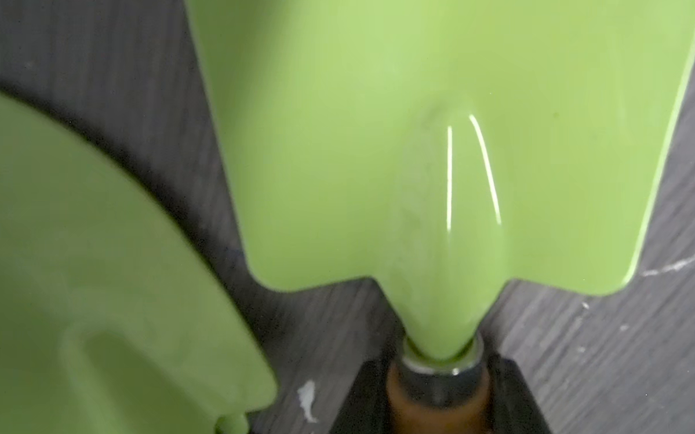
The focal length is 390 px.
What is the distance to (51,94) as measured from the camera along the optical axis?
0.250 feet

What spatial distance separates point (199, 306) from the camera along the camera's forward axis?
0.094m

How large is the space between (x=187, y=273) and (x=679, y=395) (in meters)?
0.128

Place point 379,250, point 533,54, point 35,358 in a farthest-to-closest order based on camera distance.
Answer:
point 35,358
point 379,250
point 533,54

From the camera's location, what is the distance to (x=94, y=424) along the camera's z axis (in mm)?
110

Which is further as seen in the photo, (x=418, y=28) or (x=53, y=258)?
(x=53, y=258)

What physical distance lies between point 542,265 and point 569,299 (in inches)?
0.78

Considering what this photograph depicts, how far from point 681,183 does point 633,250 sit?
0.053 feet

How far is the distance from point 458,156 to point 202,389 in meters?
0.080

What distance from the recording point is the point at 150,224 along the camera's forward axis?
87 mm

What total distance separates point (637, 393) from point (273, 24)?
0.122m

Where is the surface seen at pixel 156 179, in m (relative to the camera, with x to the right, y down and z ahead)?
(-0.035, -0.007, 0.083)

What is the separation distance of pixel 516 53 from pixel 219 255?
70 mm

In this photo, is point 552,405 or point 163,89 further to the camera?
point 552,405

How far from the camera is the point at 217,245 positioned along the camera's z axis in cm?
8.9

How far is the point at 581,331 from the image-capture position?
90 millimetres

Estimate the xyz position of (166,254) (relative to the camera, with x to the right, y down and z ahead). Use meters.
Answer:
(-0.035, 0.006, 0.089)

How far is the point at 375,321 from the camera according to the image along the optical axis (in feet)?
0.312

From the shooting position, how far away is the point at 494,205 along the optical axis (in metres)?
0.068

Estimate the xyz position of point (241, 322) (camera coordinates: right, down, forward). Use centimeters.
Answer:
(-2.1, 2.1, 9.5)

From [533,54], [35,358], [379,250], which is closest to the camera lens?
[533,54]

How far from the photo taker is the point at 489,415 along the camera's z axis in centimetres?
7.5

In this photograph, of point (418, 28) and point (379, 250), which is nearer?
point (418, 28)
